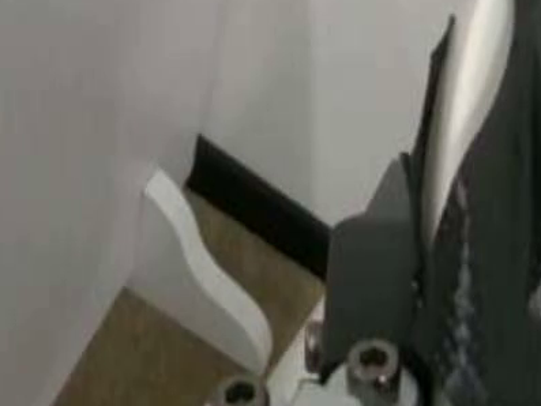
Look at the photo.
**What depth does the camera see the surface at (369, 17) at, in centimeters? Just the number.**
50.6

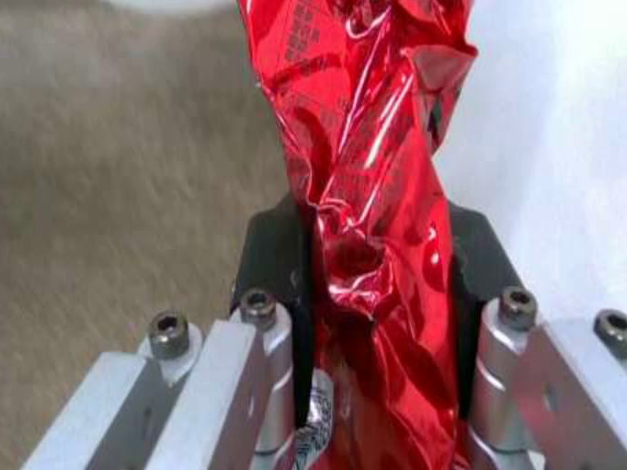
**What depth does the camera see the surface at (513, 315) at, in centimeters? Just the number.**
8.4

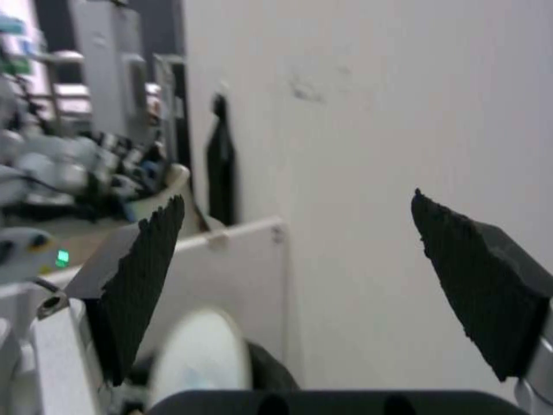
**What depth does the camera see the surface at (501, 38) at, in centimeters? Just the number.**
25.8

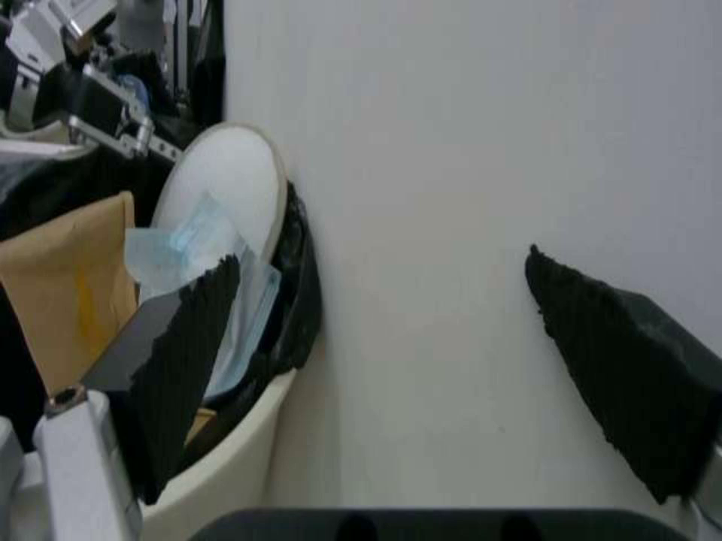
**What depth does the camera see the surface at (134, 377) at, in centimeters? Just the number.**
7.0

